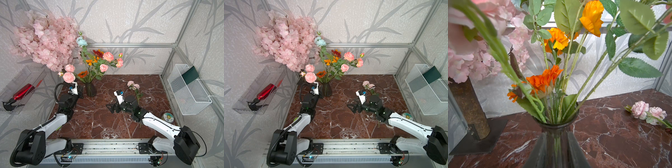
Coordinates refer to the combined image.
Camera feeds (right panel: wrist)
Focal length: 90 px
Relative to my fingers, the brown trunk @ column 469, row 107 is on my left.
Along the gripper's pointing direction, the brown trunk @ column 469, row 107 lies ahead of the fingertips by 7.1 in.
